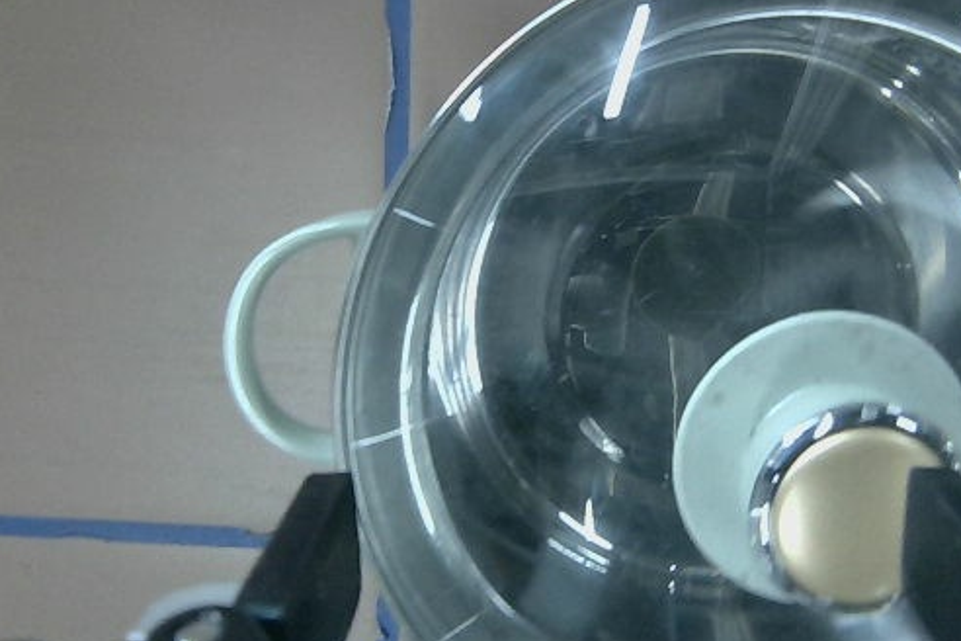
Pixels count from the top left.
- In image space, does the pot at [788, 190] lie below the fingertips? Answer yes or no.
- No.
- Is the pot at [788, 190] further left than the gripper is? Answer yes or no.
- No
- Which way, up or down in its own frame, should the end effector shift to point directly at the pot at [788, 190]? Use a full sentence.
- To aim directly at the pot at [788, 190], the end effector must shift, in its own frame, up.
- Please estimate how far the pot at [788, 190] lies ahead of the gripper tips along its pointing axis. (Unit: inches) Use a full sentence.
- The approach-axis offset between the TCP and the pot at [788, 190] is 7.5 inches.
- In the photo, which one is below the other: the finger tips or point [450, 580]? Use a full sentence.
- Point [450, 580] appears below the finger tips in the photo.
